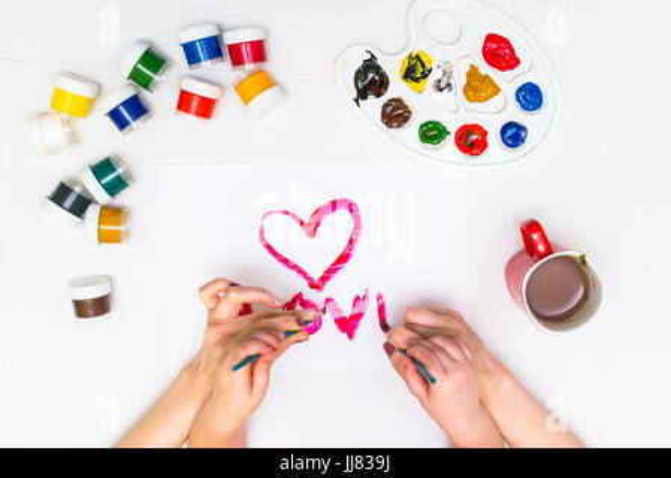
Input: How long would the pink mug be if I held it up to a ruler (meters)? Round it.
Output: 0.11
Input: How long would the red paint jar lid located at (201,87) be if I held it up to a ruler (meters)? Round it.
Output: 0.04
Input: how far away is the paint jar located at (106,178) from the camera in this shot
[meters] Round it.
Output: 0.59
